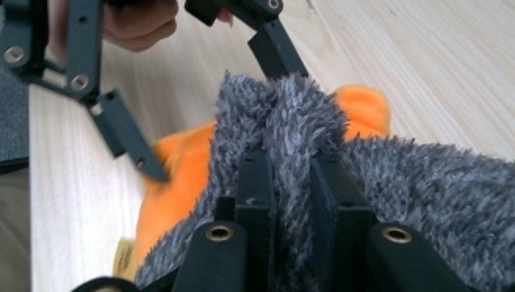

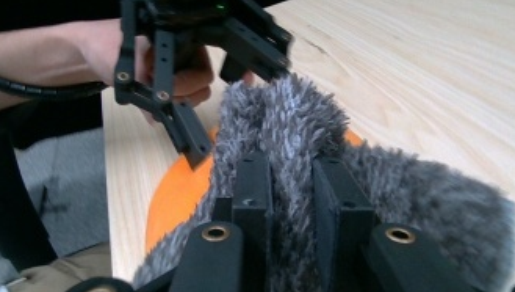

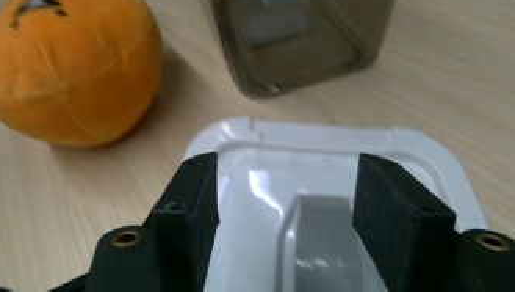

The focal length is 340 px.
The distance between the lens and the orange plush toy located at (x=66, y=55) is 19.4 centimetres.
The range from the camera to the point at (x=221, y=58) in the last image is 32.6 centimetres.
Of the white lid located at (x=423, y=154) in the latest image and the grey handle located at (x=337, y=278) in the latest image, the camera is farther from the white lid.
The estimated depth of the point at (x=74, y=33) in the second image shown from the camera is 26.8 centimetres.
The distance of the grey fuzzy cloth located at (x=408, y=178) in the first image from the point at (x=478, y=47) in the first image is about 32.4 centimetres.
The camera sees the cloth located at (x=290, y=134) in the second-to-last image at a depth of 9.6 centimetres.
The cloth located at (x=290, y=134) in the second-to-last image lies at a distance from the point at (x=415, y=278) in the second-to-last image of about 5.1 centimetres.
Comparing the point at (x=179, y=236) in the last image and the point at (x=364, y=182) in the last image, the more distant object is the point at (x=364, y=182) in the last image.
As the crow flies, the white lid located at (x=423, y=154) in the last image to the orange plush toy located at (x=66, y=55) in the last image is 22.0 centimetres.
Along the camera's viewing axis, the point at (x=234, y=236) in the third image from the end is 6.5 centimetres out.
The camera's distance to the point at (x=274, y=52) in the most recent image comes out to 24.7 centimetres.
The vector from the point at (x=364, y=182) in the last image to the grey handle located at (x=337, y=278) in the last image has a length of 8.3 centimetres.
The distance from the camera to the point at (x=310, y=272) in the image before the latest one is 8.3 centimetres.
